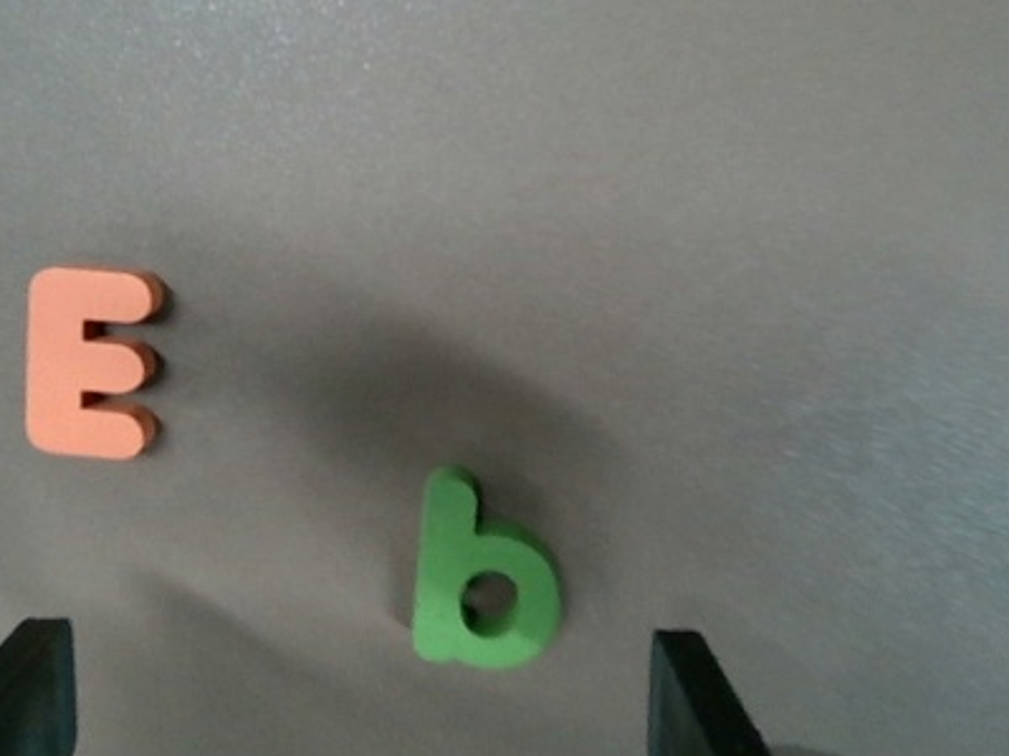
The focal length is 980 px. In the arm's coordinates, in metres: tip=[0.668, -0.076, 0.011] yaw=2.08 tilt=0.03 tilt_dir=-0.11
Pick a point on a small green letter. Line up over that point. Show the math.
Small green letter: pixel (464, 547)
Where the gripper would land: (371, 629)
Offset right in the image ≈ 0.017 m
Offset up in the image ≈ 0.019 m
Image right, in the arm's axes = (cos(yaw), sin(yaw)) = (cos(2.08), sin(2.08)) = (-0.487, 0.873)
Image up, in the arm's axes = (-sin(yaw), cos(yaw)) = (-0.873, -0.487)
Move = offset right × image right + offset up × image up = 0.017 × (-0.487, 0.873) + 0.019 × (-0.873, -0.487) = (-0.025, 0.006) m
Target = tip + move = (0.668, -0.076) + (-0.025, 0.006) = (0.643, -0.070) m
Distance to move = √((-0.025)² + 0.006²) = 0.026 m
Already lined up (within 0.02 m)? 0.026 ≥ 0.02, so no
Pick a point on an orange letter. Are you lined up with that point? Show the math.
Orange letter: pixel (77, 367)
Where the gripper would land: (371, 629)
Offset right in the image ≈ -0.048 m
Offset up in the image ≈ 0.052 m
Image right, in the arm's axes = (cos(yaw), sin(yaw)) = (cos(2.08), sin(2.08)) = (-0.487, 0.873)
Image up, in the arm's axes = (-sin(yaw), cos(yaw)) = (-0.873, -0.487)
Move = offset right × image right + offset up × image up = -0.048 × (-0.487, 0.873) + 0.052 × (-0.873, -0.487) = (-0.022, -0.067) m
Target = tip + move = (0.668, -0.076) + (-0.022, -0.067) = (0.646, -0.143) m
Distance to move = √((-0.022)² + (-0.067)²) = 0.071 m
Lined up (within 0.02 m)? 0.071 ≥ 0.02, so no
